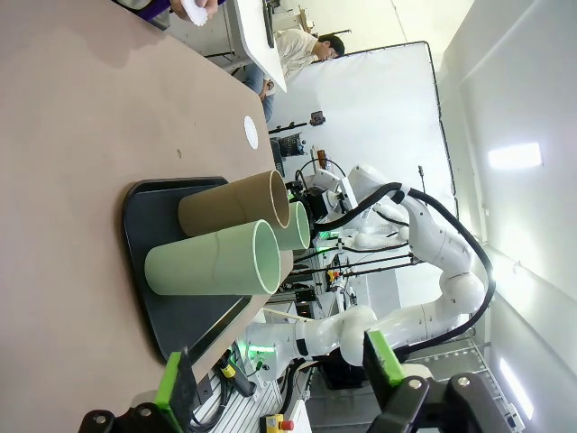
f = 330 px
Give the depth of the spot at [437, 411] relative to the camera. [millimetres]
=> 90 mm, roughly.
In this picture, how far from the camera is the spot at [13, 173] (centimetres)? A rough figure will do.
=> Estimated at 22 cm.
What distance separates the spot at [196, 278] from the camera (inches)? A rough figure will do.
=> The camera is 14 in from the spot at [196, 278].
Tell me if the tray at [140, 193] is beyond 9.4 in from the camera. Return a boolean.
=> true
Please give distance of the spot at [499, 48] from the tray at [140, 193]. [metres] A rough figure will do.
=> 3.50 m or so.
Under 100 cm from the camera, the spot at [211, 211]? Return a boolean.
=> true
